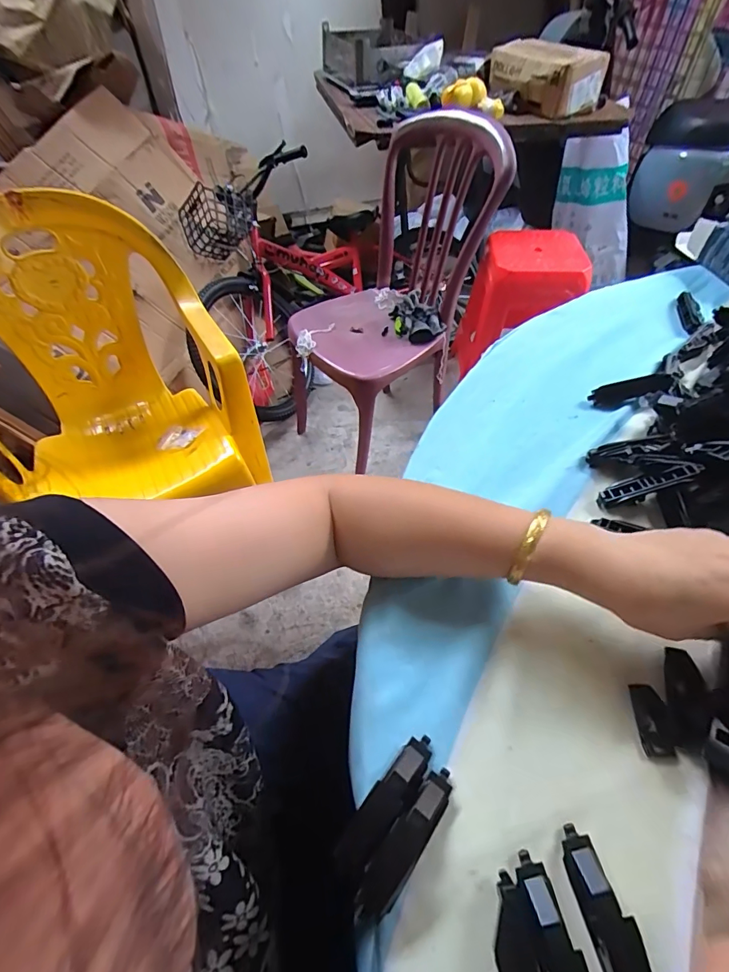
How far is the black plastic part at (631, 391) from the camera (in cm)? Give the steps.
Opposite edges: (588, 400), (674, 380)
Real size ≈ 9.0 cm
Size in the image = √((674 − 588)² + (400 − 380)²) = 88 px
Focal length ≈ 450 px
Depth = focal length × real size ÷ size in the image = 450 × 9.0 ÷ 88 = 46.0 cm
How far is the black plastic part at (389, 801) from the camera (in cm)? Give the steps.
Opposite edges: (429, 742), (338, 870)
Real size ≈ 9.1 cm
Size in the image = √((429 − 338)² + (870 − 742)²) = 157 px
Depth = focal length × real size ÷ size in the image = 450 × 9.1 ÷ 157 = 26.1 cm
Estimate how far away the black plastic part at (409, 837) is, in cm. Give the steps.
Opposite edges: (444, 770), (360, 921)
Real size ≈ 9.7 cm
Size in the image = √((444 − 360)² + (921 − 770)²) = 173 px
Depth = focal length × real size ÷ size in the image = 450 × 9.7 ÷ 173 = 25.2 cm
